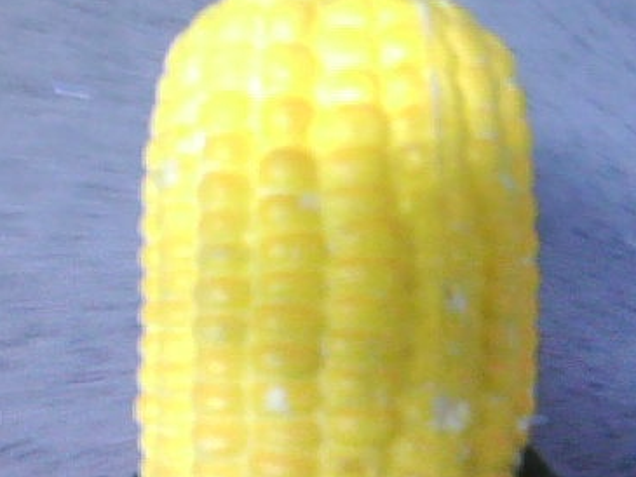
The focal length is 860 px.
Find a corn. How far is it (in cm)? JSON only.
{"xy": [337, 375], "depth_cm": 8.7}
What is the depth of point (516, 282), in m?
0.10
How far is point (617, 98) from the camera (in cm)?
24.0
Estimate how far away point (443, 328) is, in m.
0.09
